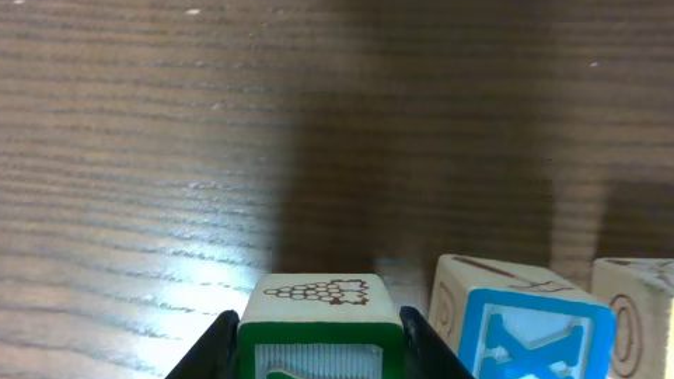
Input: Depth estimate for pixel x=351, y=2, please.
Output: Pixel x=351, y=2 sits about 120 mm away.
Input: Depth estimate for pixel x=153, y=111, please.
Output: Pixel x=153, y=111 sits about 124 mm away.
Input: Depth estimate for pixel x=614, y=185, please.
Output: Pixel x=614, y=185 sits about 123 mm away.
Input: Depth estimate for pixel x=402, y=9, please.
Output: Pixel x=402, y=9 sits about 120 mm away.
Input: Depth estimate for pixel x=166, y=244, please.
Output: Pixel x=166, y=244 sits about 127 mm away.
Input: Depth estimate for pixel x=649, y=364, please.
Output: Pixel x=649, y=364 sits about 102 mm away.
